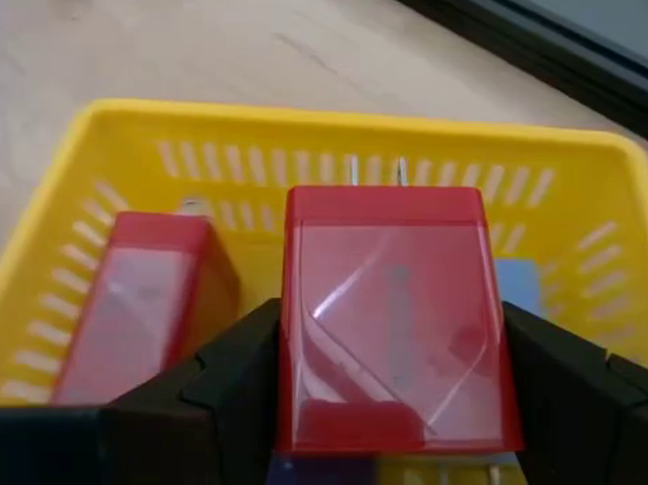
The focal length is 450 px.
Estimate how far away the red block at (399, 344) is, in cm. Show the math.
Actual size ~ 5.0 cm
Opposite edges: (398, 188), (400, 453)
Size in the image = sqrt((400 - 398)**2 + (453 - 188)**2) = 265 px
Depth = focal length * actual size / size in the image = 450 * 5.0 / 265 = 8.5 cm
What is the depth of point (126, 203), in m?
0.129
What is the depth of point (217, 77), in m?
0.212
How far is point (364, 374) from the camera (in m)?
0.078
